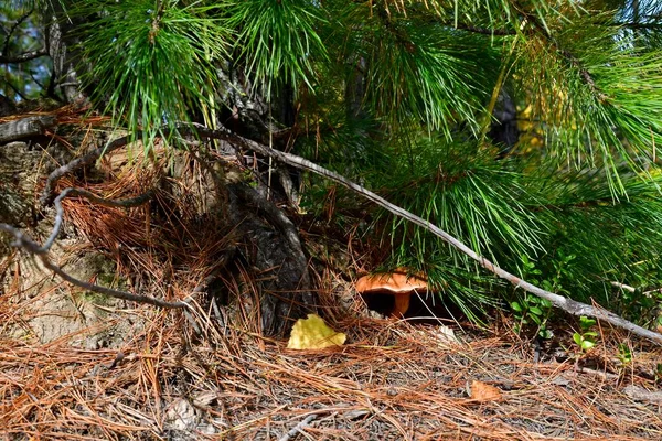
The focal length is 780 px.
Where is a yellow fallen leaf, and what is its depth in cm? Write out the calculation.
Pixel: (313, 334)
Edges: (290, 334), (345, 335)
Size in the image = sqrt((345 - 290)^2 + (335 - 334)^2) = 55 px
Real size ≈ 5.7 cm
Distance from the camera = focal length * real size / size in the image = 780 * 5.7 / 55 = 80.8 cm
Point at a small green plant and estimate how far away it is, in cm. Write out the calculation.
Pixel: (533, 302)
Edges: (534, 262), (537, 334)
Size in the image = sqrt((537 - 534)^2 + (334 - 262)^2) = 72 px
Real size ≈ 7.6 cm
Distance from the camera = focal length * real size / size in the image = 780 * 7.6 / 72 = 82.3 cm
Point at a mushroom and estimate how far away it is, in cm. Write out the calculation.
Pixel: (393, 288)
Edges: (356, 283), (426, 290)
Size in the image = sqrt((426 - 356)^2 + (290 - 283)^2) = 70 px
Real size ≈ 7.5 cm
Distance from the camera = focal length * real size / size in the image = 780 * 7.5 / 70 = 83.6 cm
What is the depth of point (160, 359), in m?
0.721
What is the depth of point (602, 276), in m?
0.862
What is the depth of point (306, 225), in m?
0.921
